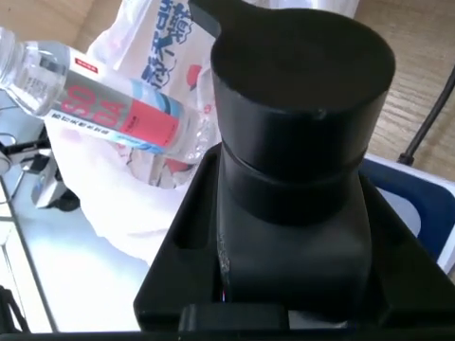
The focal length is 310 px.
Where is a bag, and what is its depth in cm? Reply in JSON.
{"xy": [154, 45], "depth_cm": 32.1}
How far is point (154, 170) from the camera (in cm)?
34.9
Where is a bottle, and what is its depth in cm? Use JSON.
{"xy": [62, 85], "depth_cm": 21.1}
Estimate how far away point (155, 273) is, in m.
0.076
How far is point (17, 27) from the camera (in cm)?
54.3
